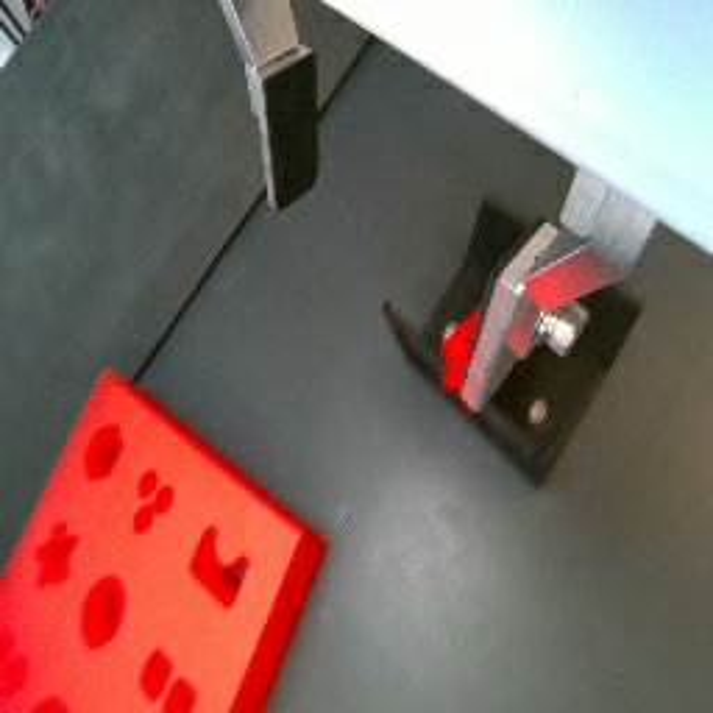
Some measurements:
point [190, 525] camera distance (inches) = 12.5
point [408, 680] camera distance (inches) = 11.4
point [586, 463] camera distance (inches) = 11.3
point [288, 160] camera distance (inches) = 5.5
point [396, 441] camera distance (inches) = 13.2
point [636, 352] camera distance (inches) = 11.7
